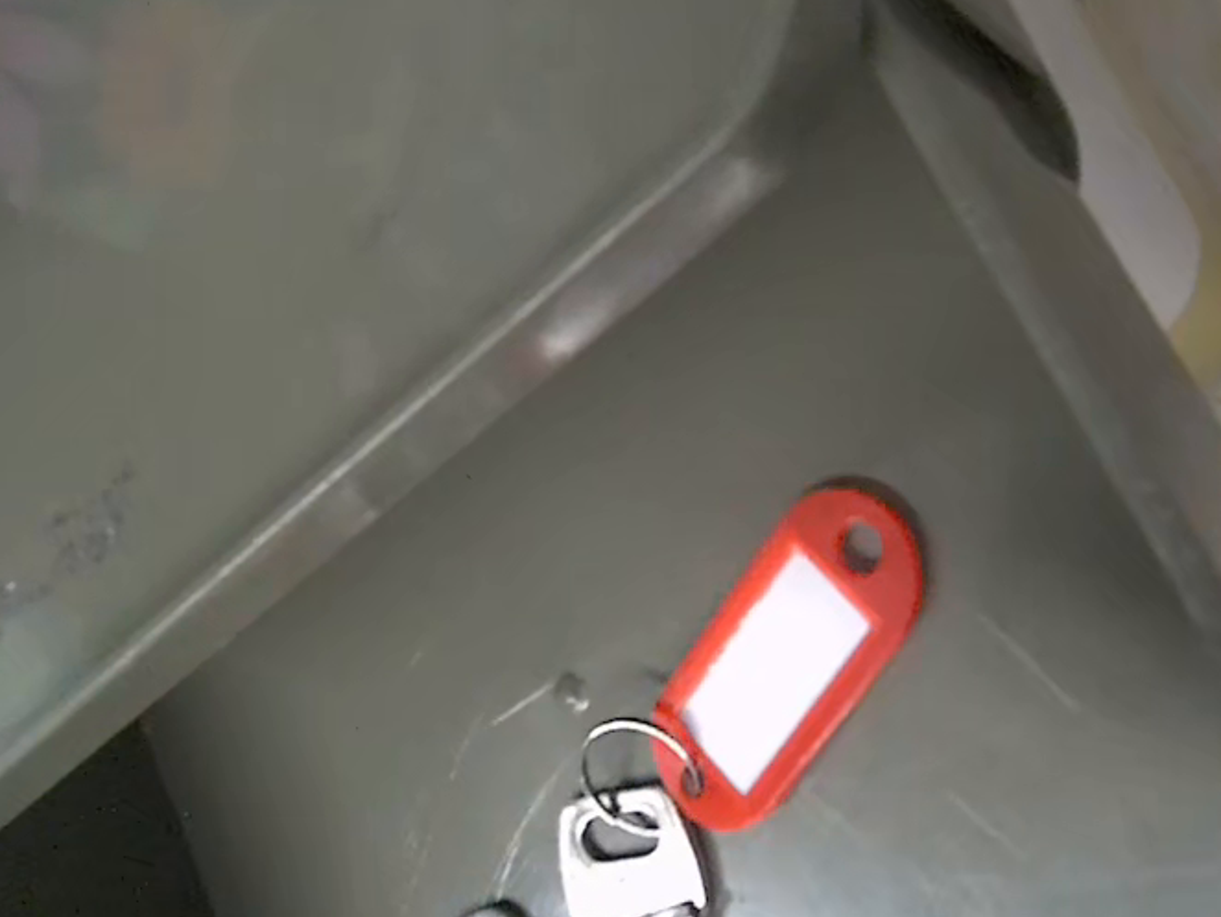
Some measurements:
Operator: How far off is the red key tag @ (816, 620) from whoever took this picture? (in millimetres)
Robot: 158 mm
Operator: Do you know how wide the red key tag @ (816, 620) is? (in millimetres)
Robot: 21 mm
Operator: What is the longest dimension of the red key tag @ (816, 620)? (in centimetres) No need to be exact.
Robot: 5 cm
